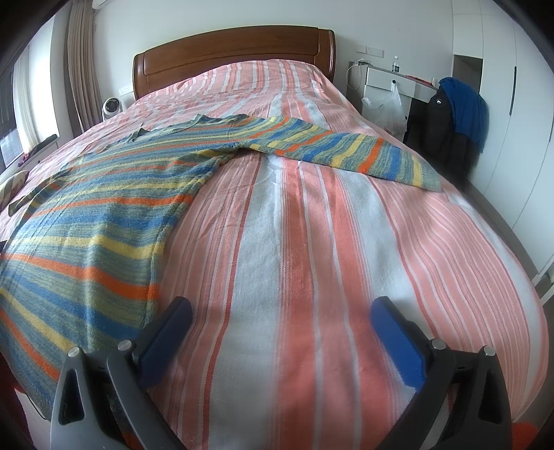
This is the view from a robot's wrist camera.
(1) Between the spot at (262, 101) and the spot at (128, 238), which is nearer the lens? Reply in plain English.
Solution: The spot at (128, 238) is nearer.
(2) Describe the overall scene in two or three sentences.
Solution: This is a bedroom with pale walls, where striped pink, red and white fabric covers a bed with a brown wooden headboard. A knitted item with blue, green, yellow and orange stripes is spread across the left side of it. On the right are a small white cabinet with a plastic bag, dark and blue clothing, and tall white cupboard doors.
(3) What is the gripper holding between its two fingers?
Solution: Nothing, it's empty
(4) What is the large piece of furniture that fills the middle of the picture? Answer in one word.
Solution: Bed
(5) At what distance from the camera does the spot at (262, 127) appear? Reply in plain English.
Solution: It's roughly 33.2 centimeters from the lens.
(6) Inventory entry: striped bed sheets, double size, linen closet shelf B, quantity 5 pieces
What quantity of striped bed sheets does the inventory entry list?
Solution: 5 pieces
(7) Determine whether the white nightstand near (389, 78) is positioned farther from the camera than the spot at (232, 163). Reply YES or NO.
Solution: YES.
